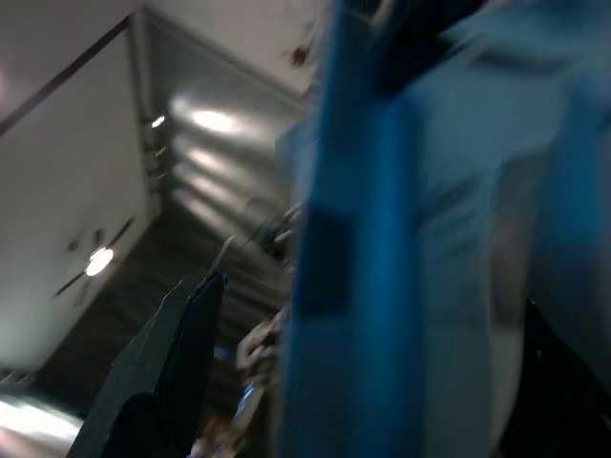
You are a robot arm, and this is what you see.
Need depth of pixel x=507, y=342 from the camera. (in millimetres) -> Roughly 75 mm from the viewpoint.
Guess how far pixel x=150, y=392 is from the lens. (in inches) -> Somewhere near 2.6 in.
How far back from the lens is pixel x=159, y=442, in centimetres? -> 7.2 cm or so.
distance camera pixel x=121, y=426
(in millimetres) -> 64 mm or so.
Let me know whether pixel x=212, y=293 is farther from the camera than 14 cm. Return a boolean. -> False
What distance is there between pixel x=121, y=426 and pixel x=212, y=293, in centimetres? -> That's roughly 4.1 cm.
